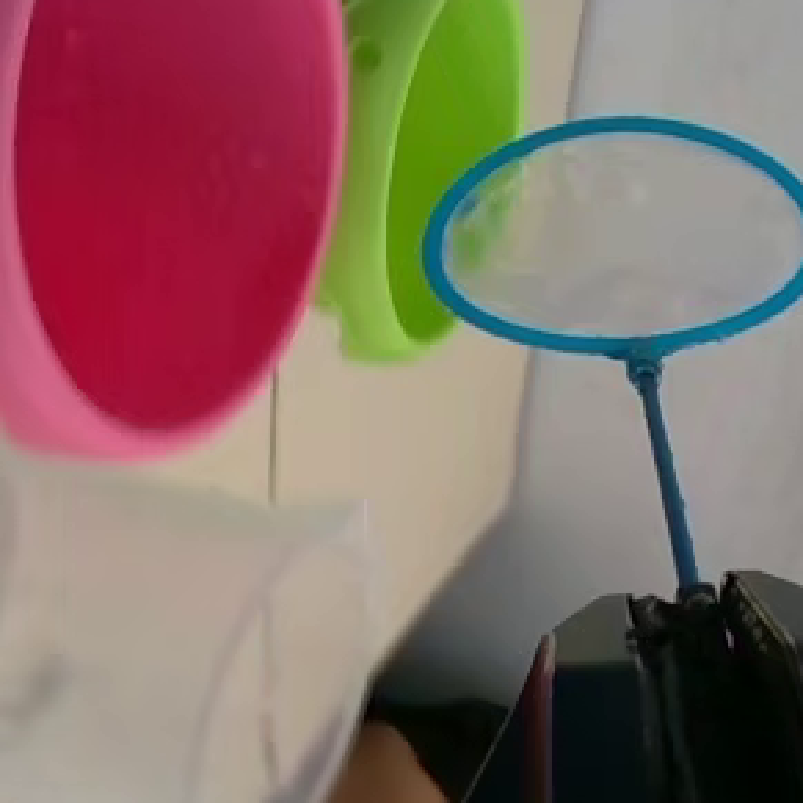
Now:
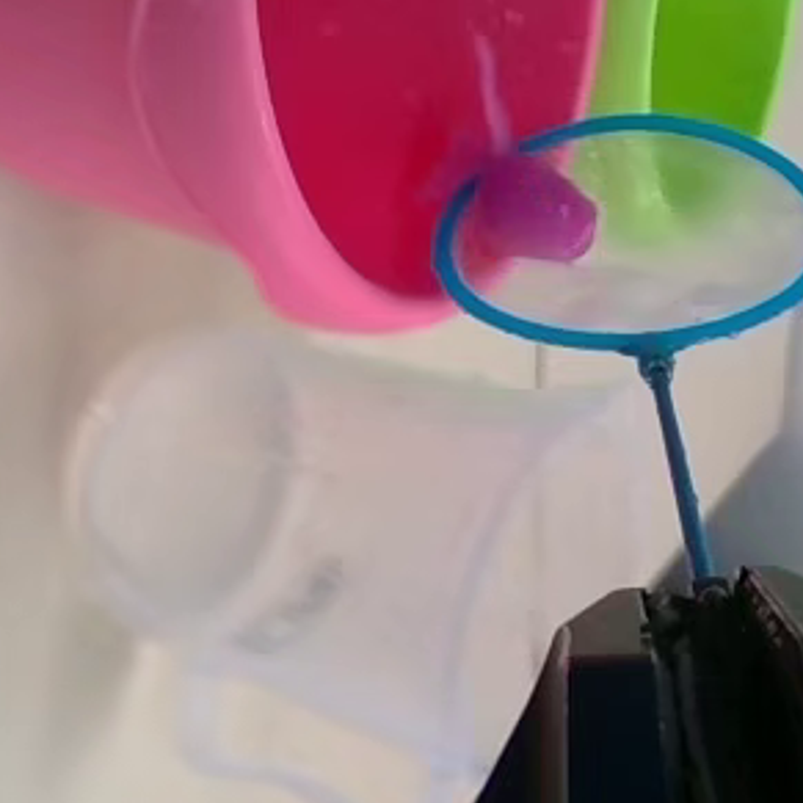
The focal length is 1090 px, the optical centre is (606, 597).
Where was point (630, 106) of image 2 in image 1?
[367, 242]
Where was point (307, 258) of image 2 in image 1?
[55, 405]
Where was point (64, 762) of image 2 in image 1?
out of view
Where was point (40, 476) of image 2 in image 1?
out of view
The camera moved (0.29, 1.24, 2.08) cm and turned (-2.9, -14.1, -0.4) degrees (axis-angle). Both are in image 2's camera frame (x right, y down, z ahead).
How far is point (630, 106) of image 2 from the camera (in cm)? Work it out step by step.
Same point in image 1: (367, 242)
Lens distortion: small
Without the rotation = (367, 242) rotated by (2.9, 14.1, 0.4) degrees = (640, 188)
Disparity in y = 188 - 106 = 82 px
Pixels from centre = 188 - 597 = -409 px
Depth = (focal length * move down - pixels from centre * move ahead) / disparity = (1090 * 1.24 - (-409) * 2.08) / 82 = (1351.6 - (-850.72)) / 82 = 2202.32 / 82 = 26.9 cm
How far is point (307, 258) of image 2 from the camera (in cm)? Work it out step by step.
Same point in image 1: (55, 405)
Lens distortion: small
Without the rotation = (55, 405) rotated by (2.9, 14.1, 0.4) degrees = (358, 364)
Disparity in y = 364 - 258 = 106 px
Pixels from centre = 364 - 597 = -233 px
Depth = (focal length * move down - pixels from centre * move ahead) / disparity = (1090 * 1.24 - (-233) * 2.08) / 106 = (1351.6 - (-484.64)) / 106 = 1836.24 / 106 = 17.3 cm
